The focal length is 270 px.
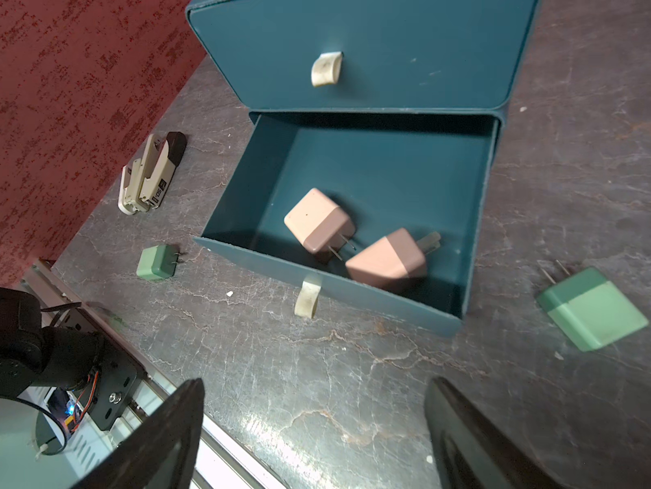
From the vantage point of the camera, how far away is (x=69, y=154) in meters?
0.514

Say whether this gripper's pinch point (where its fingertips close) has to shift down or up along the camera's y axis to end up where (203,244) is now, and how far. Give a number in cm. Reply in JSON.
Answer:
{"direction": "up", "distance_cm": 4.9}

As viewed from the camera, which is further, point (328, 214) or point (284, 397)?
point (284, 397)

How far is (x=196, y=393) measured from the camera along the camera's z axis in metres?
0.090

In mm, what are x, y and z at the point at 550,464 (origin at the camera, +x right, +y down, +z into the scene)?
(156, 143, 204)

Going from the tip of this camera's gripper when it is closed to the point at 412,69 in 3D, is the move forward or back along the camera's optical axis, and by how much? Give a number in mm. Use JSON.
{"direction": "forward", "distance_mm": 54}

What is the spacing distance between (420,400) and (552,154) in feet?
0.863

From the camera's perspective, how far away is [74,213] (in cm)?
54.5

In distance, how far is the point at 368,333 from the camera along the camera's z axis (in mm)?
274

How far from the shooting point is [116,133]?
57.4 centimetres

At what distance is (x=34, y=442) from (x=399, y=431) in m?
0.453

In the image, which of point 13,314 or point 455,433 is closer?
point 455,433

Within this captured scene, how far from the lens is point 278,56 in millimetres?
171

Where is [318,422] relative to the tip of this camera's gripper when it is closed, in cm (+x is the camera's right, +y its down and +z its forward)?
(-0.2, 10.4, 15.9)

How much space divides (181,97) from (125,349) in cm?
50.7

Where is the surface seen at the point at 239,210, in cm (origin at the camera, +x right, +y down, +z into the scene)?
(-7.8, -2.9, 24.0)

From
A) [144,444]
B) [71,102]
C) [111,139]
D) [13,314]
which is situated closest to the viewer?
[144,444]

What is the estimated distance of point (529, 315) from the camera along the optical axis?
0.795 ft

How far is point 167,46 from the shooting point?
0.619 m

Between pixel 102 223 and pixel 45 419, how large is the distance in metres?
0.299

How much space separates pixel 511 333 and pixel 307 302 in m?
0.181

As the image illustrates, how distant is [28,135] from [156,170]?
0.246 metres

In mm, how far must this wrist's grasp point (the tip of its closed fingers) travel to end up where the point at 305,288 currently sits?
93

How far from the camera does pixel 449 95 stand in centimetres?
15.6

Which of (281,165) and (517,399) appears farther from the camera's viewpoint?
(281,165)

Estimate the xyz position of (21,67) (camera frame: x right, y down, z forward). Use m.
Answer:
(-0.519, -0.280, 0.430)

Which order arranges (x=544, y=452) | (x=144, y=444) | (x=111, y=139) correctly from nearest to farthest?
(x=144, y=444) < (x=544, y=452) < (x=111, y=139)
